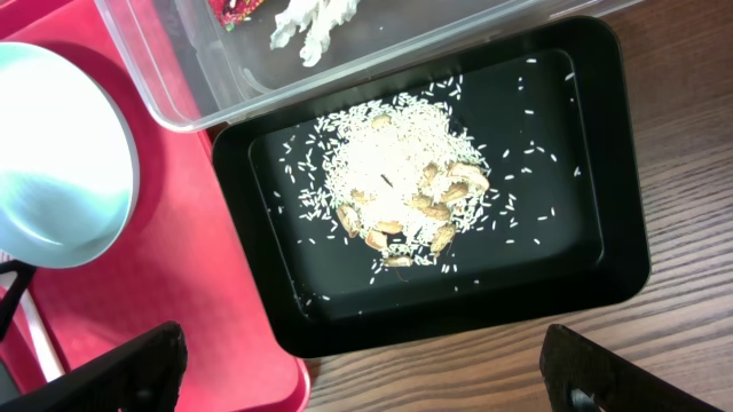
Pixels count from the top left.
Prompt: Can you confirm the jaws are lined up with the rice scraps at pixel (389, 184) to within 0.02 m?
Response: No.

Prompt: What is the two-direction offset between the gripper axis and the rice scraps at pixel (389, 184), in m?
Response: 0.019 m right and 0.032 m down.

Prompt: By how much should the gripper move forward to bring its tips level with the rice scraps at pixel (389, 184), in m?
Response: 0.191 m.

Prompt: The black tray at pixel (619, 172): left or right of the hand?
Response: Right.

